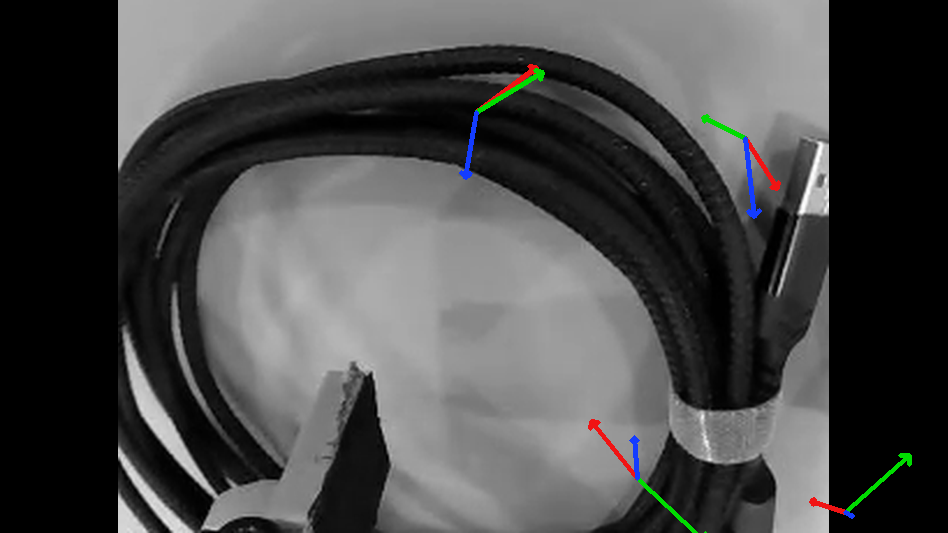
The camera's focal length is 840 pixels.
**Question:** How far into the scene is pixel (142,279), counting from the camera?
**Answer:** 0.164 meters

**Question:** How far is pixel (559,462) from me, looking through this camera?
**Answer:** 0.171 meters

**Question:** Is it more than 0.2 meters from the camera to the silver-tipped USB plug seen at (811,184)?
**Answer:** No

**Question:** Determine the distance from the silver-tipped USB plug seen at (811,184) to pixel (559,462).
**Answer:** 0.079 meters

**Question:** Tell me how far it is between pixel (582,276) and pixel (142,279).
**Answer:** 0.089 meters

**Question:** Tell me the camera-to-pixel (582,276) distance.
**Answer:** 0.151 meters

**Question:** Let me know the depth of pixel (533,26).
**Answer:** 0.134 meters

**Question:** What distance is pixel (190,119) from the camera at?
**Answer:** 0.148 meters

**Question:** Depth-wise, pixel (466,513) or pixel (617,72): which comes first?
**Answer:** Pixel (617,72)

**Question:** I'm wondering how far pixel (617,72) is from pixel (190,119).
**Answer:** 0.077 meters

